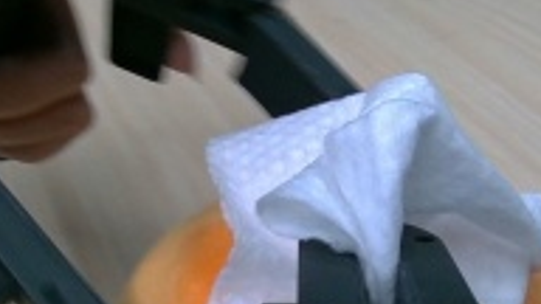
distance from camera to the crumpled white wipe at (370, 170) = 3.6 inches.
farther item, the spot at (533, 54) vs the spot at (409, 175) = The spot at (533, 54).
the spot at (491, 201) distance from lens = 3.9 inches.
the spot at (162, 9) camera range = 6.3 inches.
